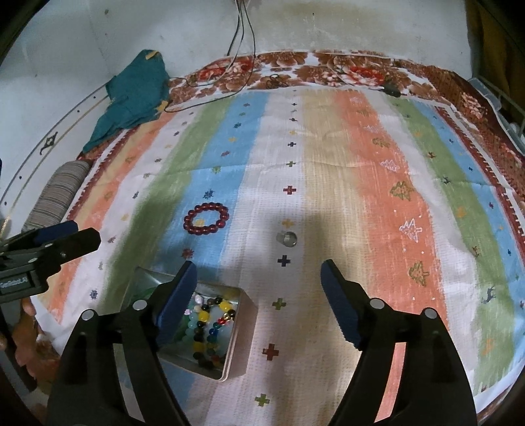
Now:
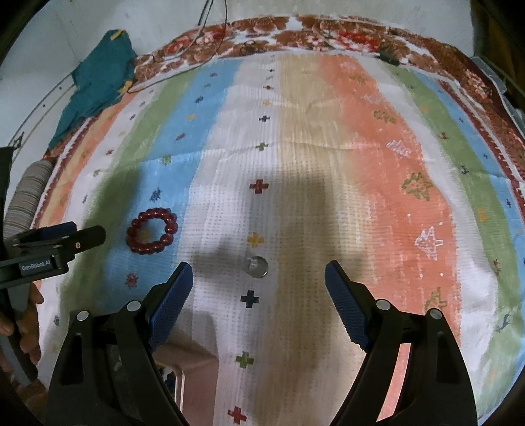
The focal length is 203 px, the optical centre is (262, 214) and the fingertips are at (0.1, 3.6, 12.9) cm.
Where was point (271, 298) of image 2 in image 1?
[299, 259]
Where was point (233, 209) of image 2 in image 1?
[272, 204]
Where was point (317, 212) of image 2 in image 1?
[329, 207]
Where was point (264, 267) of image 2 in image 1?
[294, 239]
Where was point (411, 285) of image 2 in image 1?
[397, 254]
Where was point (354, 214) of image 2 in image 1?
[355, 208]
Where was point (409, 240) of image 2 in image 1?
[395, 226]
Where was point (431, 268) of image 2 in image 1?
[413, 246]
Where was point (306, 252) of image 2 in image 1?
[323, 230]
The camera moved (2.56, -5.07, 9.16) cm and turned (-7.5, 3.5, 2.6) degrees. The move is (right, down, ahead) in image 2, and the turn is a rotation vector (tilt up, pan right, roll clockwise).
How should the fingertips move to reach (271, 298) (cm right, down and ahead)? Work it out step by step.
Same point in image 1: (299, 259)
Lens distortion: small
With the camera's turn undone = (299, 259) rotated by (7.5, -3.5, -2.6) degrees = (287, 230)
Parallax in y = 230 - 298 = -68 px
Pixels from centre = 230 - 214 = 16 px
Depth = (focal length × move down - pixels from centre × move ahead) / parallax = (203 × (-5.07) - 16 × 9.16) / (-68) = (-1029.21 - 146.56) / (-68) = -1175.77 / (-68) = 17.3 cm
Right of the camera ≈ 0.9 cm
Down from the camera ≈ 7.7 cm
Offset = (right, down, depth) - fingertips = (0.9, 7.7, 17.3) - (0.1, 3.6, 12.9) = (0.8, 4.1, 4.4) cm
Is that point where the fingertips would close? no
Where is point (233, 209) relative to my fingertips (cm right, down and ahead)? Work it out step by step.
Same point in image 1: (272, 204)
Lens distortion: small
With the camera's turn undone = (272, 204) rotated by (7.5, -3.5, -2.6) degrees = (259, 177)
Parallax in y = 177 - 209 = -32 px
Pixels from centre = 177 - 214 = -37 px
Depth = (focal length × move down - pixels from centre × move ahead) / parallax = (203 × (-5.07) - (-37) × 9.16) / (-32) = (-1029.21 - (-338.92)) / (-32) = -690.29 / (-32) = 21.6 cm
Right of the camera = (x - centre x) × depth / focal length = (233 - 262) × 21.6 / 203 = -3.1 cm
Down from the camera = (y - centre y) × depth / focal length = (209 - 214) × 21.6 / 203 = -0.5 cm
Offset = (right, down, depth) - fingertips = (-3.1, -0.5, 21.6) - (0.1, 3.6, 12.9) = (-3.2, -4.1, 8.7) cm
Is that point where the fingertips would close? no
